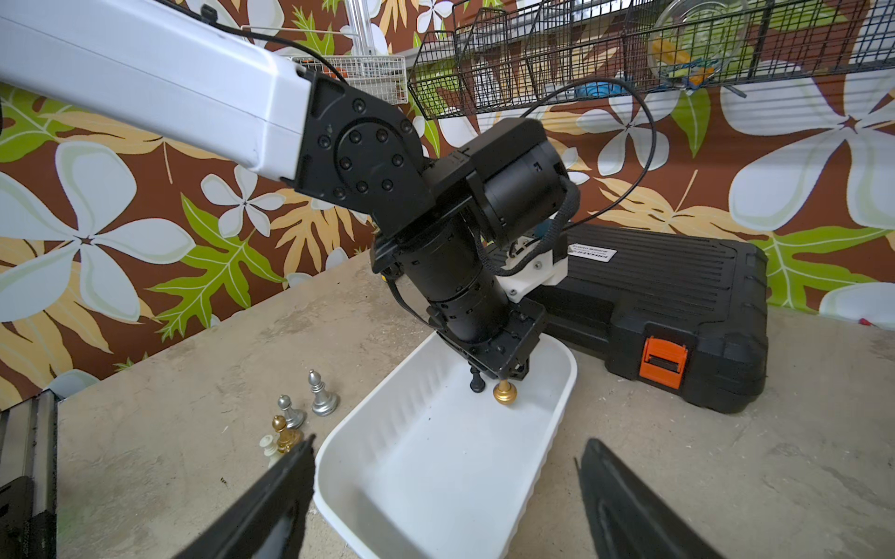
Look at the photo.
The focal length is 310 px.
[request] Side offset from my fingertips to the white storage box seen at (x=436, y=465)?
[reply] left 1.0 centimetres
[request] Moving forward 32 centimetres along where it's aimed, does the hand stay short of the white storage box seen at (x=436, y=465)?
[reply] no
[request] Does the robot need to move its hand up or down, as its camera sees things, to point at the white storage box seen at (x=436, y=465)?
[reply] down
